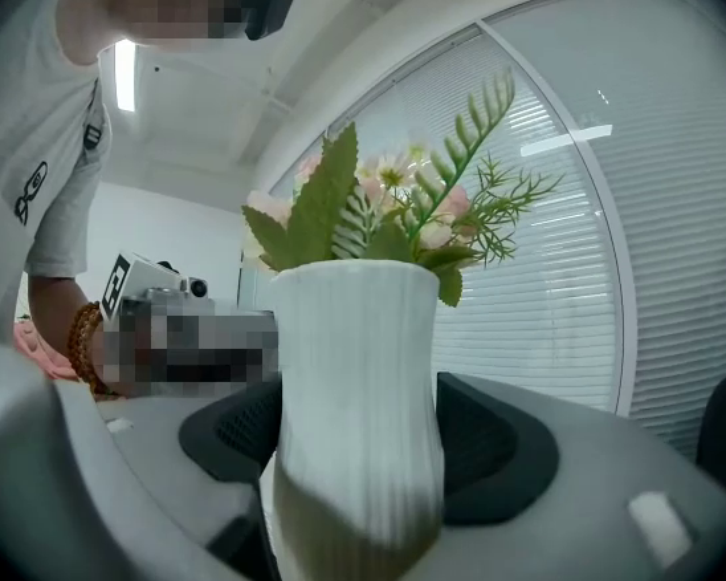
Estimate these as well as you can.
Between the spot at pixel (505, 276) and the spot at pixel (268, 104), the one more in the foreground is the spot at pixel (505, 276).
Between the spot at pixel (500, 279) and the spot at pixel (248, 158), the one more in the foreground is the spot at pixel (500, 279).
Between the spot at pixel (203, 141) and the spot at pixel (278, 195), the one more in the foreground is the spot at pixel (278, 195).
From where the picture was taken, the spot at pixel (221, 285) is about 257 centimetres away.
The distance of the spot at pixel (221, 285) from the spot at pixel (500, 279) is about 320 centimetres.
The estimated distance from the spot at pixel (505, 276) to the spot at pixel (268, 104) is 307 centimetres.
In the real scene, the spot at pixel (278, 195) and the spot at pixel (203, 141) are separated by 224 centimetres, point to point.
